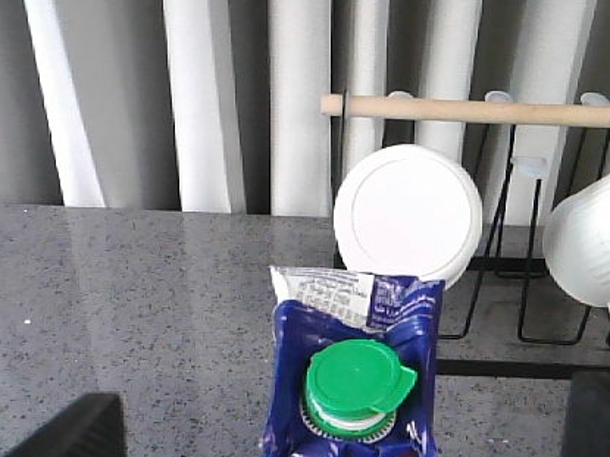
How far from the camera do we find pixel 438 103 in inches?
17.99

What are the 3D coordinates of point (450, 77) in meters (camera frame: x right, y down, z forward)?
(0.117, -0.122, 0.577)

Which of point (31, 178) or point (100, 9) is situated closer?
point (100, 9)

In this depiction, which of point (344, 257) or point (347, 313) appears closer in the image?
point (347, 313)

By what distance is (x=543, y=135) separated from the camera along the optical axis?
60.4 centimetres

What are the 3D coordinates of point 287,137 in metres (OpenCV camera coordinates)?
(-0.015, -0.079, 0.630)

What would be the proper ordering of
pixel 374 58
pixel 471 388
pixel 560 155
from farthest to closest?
1. pixel 560 155
2. pixel 374 58
3. pixel 471 388

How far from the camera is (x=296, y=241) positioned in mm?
641

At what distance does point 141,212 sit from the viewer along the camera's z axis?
2.229 feet

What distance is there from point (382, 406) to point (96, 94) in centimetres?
48.1

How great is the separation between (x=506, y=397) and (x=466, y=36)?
27.4 centimetres

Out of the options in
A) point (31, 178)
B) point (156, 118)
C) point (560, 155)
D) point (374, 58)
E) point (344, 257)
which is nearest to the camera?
point (344, 257)

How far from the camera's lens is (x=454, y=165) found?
411 millimetres

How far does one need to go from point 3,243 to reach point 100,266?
9.3cm

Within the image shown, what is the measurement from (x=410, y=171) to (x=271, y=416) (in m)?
0.22

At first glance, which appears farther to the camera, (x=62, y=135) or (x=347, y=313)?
(x=62, y=135)

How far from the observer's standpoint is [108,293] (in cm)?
57.8

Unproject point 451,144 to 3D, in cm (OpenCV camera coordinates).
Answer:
(12.3, -7.0, 59.9)

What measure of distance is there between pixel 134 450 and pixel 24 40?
37.6 cm

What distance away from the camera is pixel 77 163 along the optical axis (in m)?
0.66

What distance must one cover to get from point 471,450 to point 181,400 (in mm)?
190

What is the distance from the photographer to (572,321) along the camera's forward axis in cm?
53.5

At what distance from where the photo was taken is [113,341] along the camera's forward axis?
53.0 cm
